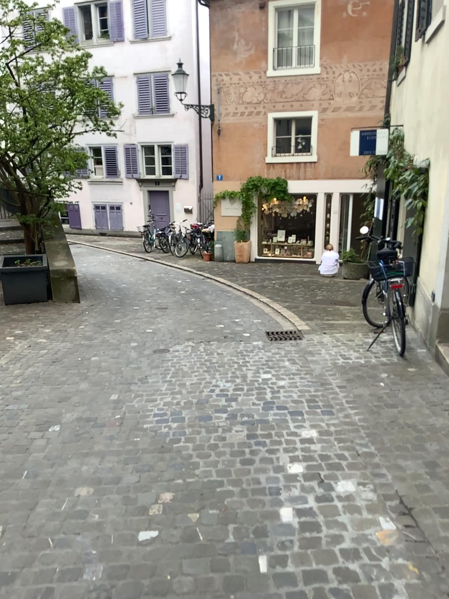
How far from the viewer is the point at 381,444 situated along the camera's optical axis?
303 cm

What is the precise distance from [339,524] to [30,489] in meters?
1.63

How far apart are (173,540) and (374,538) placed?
90 cm

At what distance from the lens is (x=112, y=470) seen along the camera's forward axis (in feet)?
9.35

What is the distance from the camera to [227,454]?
118 inches

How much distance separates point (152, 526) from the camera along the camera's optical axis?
92.2 inches

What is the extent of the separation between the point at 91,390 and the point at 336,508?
234 centimetres

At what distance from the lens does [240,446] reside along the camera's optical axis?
3.08m

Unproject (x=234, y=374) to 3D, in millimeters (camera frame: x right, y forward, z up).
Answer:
(91, 4379, -721)

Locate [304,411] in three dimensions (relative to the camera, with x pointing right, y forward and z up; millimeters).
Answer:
(581, 3572, -859)

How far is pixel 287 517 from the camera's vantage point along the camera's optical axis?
7.76 feet

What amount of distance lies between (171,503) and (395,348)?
10.5 ft

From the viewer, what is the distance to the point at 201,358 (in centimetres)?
485

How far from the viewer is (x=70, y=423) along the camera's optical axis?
11.4ft

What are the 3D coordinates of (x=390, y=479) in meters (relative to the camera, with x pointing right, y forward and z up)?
(0.89, 2.64, -1.00)

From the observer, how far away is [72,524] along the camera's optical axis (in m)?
2.38
